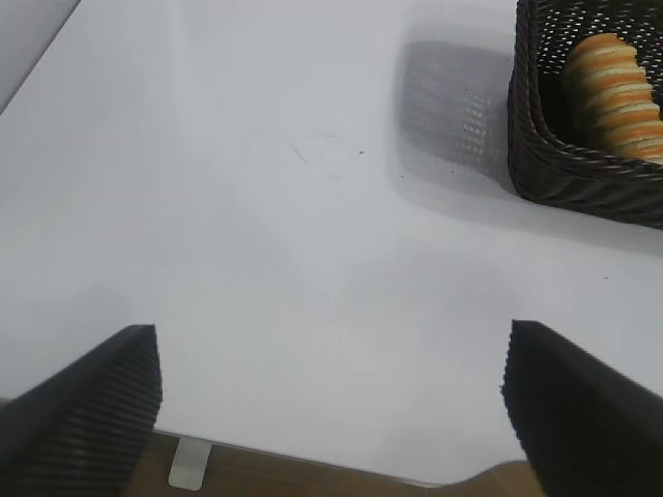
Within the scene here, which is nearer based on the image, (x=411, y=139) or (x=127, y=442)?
(x=127, y=442)

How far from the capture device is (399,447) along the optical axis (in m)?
0.343

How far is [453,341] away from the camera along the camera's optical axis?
1.253 ft

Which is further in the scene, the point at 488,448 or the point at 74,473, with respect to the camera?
the point at 488,448

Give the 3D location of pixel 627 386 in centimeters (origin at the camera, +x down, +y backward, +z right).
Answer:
(2.6, -9.1, 4.9)

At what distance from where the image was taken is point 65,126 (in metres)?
0.444

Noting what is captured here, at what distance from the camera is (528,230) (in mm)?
433

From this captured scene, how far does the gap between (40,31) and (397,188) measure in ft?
1.187

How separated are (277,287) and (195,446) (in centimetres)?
11.8

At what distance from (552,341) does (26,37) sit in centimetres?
53.4

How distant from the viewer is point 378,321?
384 millimetres

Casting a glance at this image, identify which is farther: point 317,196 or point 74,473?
point 317,196

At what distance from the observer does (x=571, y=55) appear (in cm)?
49.5

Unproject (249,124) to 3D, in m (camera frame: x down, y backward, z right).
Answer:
(-0.095, -0.462, -0.077)

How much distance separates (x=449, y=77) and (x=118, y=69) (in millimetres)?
302

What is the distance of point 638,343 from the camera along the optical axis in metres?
0.393

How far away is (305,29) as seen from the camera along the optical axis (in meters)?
0.525

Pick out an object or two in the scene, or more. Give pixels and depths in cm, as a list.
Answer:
- bread [618, 93]: 44.3 cm
